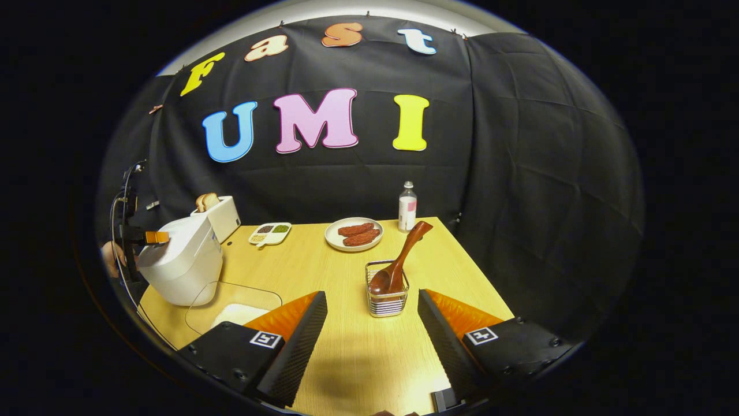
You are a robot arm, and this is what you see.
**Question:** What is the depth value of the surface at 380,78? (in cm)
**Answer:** Looking through the camera, the surface at 380,78 is about 60.9 centimetres away.

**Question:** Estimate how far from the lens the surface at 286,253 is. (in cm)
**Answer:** Measured from the camera, the surface at 286,253 is 54.3 centimetres away.

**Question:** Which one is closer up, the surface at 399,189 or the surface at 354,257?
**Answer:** The nearer to the camera, of the surface at 399,189 and the surface at 354,257, is the surface at 354,257.

